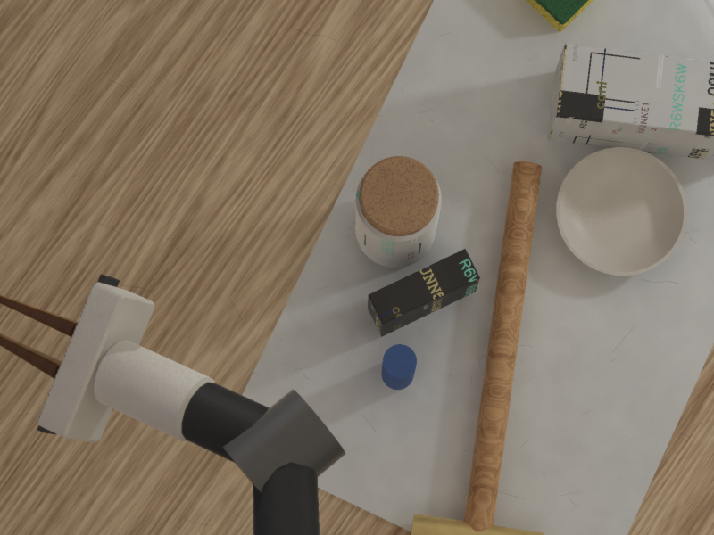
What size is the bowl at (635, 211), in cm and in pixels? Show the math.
True size ≈ 11.2 cm
Edge pixels: (556, 211), (686, 211)
Size in pixels = 686 − 556 = 130 px
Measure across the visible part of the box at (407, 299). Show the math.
True size ≈ 9.5 cm
Edge pixels: (371, 317), (474, 268)
Size in pixels = √((474 − 371)² + (317 − 268)²) = 114 px
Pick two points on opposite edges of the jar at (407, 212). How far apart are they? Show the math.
True size ≈ 6.9 cm
Edge pixels: (355, 209), (438, 214)
Size in pixels = √((438 − 355)² + (214 − 209)²) = 83 px
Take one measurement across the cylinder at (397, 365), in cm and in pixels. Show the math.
True size ≈ 2.7 cm
Edge pixels: (382, 364), (415, 368)
Size in pixels = √((415 − 382)² + (368 − 364)²) = 33 px
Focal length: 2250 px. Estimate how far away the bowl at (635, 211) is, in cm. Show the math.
Depth = focal length × true size ÷ size in pixels = 2250 × 11.2 ÷ 130 = 193.8 cm
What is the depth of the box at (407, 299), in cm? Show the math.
Depth = focal length × true size ÷ size in pixels = 2250 × 9.5 ÷ 114 = 187.5 cm
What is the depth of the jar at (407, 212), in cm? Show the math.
Depth = focal length × true size ÷ size in pixels = 2250 × 6.9 ÷ 83 = 187.0 cm
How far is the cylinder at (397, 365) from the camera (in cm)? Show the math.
Depth = focal length × true size ÷ size in pixels = 2250 × 2.7 ÷ 33 = 184.1 cm
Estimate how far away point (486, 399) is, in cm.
190.5
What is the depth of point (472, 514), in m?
1.89
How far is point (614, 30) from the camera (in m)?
1.99
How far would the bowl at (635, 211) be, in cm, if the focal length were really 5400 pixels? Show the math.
Depth = focal length × true size ÷ size in pixels = 5400 × 11.2 ÷ 130 = 465.2 cm
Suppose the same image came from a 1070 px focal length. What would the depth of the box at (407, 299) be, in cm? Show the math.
Depth = focal length × true size ÷ size in pixels = 1070 × 9.5 ÷ 114 = 89.2 cm
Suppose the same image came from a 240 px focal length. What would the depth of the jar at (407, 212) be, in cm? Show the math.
Depth = focal length × true size ÷ size in pixels = 240 × 6.9 ÷ 83 = 20.0 cm
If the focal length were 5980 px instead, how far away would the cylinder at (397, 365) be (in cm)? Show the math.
Depth = focal length × true size ÷ size in pixels = 5980 × 2.7 ÷ 33 = 489.3 cm
